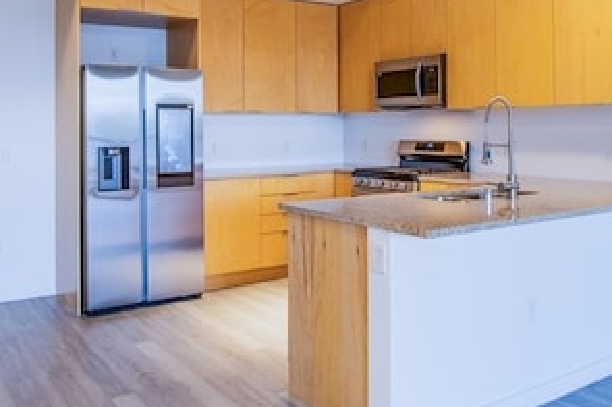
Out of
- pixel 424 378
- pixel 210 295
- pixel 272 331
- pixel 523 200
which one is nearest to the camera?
pixel 424 378

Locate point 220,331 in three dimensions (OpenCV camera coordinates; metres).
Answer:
(-0.54, 0.78, 4.12)

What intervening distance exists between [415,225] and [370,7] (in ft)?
11.4

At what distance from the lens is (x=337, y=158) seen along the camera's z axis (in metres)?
6.32

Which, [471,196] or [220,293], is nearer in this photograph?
[471,196]

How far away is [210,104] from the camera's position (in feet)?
16.7

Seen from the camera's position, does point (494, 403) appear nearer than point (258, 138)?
Yes

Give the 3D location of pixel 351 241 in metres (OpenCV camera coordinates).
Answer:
(0.18, 0.15, 2.70)

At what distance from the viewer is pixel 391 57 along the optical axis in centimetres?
523

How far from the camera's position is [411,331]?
8.46 feet

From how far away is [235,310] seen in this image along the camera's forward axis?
4.58 m

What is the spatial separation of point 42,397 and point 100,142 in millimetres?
1769

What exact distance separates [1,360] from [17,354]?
106mm

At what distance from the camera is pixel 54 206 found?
4.80 meters

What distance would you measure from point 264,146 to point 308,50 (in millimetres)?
957

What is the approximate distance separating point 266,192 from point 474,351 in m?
2.67

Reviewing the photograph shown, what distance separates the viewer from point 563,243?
312 cm

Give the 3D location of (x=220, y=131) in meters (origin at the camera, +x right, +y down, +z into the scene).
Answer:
(-0.75, -0.64, 5.52)

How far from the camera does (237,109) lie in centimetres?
522

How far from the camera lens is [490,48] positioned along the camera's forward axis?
4.42 m

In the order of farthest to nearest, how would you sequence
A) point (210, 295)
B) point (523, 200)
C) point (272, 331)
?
point (210, 295) > point (272, 331) > point (523, 200)

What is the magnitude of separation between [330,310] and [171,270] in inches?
84.2
